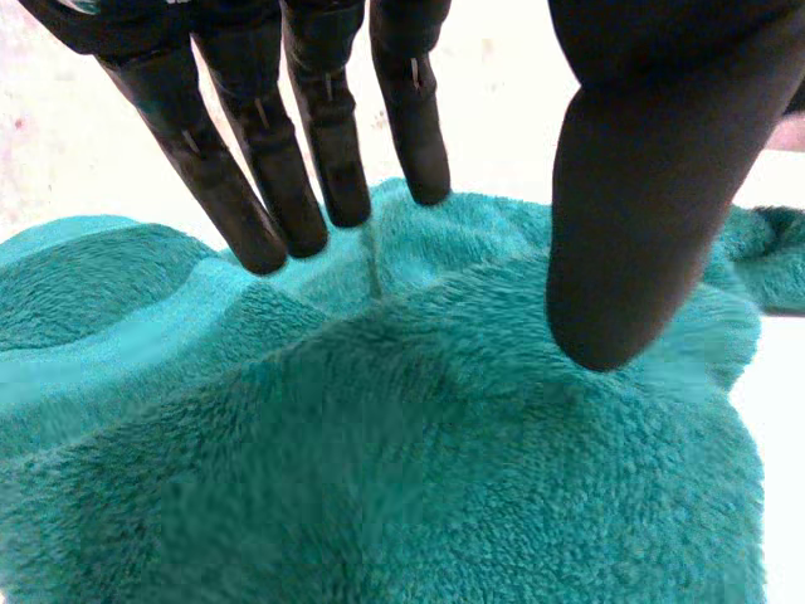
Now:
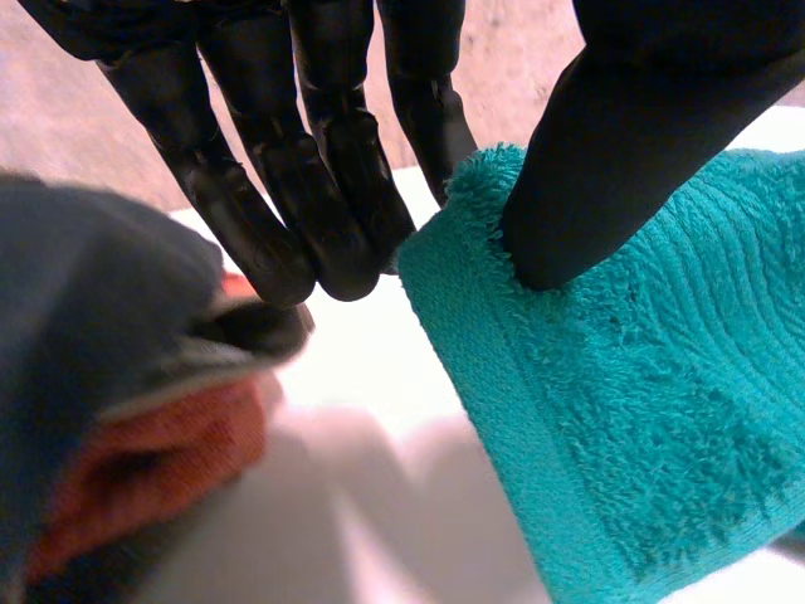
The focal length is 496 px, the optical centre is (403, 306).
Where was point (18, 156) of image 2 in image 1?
out of view
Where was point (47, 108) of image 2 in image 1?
out of view
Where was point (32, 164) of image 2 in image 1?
out of view
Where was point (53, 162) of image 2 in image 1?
out of view
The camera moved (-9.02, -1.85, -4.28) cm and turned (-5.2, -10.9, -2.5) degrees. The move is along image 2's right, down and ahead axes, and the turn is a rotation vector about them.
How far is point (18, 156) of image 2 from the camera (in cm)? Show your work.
Match in image 1: out of view, so can't triangulate
Depth by eye ≈ 53.8 cm
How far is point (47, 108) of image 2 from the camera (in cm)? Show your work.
Match in image 1: out of view, so can't triangulate
Depth by eye ≈ 52.5 cm
